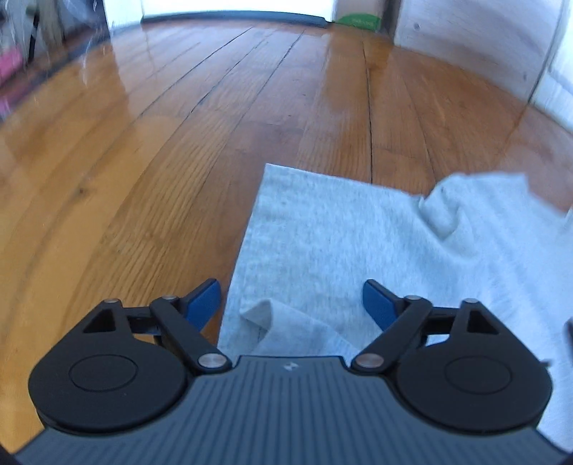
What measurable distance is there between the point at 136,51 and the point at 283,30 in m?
0.33

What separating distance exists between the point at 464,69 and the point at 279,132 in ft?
1.89

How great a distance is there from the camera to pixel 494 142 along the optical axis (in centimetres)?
26.8

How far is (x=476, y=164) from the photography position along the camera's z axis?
23.3 centimetres

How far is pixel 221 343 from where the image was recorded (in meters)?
0.14

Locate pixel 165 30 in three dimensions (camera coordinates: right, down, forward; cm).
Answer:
(-33.5, -55.2, 52.0)

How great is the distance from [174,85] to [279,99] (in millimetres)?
150

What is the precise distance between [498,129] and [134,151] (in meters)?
0.49

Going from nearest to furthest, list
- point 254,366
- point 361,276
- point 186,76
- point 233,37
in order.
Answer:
point 254,366
point 361,276
point 186,76
point 233,37

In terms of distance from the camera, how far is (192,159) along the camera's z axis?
0.696 ft

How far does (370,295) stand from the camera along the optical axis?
0.13 meters

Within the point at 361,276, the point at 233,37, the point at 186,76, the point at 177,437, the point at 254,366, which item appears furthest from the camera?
the point at 233,37

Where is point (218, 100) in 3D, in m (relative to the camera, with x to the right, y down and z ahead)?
(-0.077, -0.148, 0.268)

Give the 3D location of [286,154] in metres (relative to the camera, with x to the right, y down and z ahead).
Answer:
(0.000, -0.065, 0.219)

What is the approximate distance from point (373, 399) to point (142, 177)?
0.731 ft

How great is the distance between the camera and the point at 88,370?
49mm

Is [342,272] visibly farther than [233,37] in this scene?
No

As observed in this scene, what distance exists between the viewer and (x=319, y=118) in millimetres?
252

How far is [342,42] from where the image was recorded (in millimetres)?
429

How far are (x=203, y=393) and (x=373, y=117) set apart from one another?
288 mm

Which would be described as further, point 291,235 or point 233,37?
point 233,37

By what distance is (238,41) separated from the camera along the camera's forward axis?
0.40 m

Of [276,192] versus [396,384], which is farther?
[276,192]
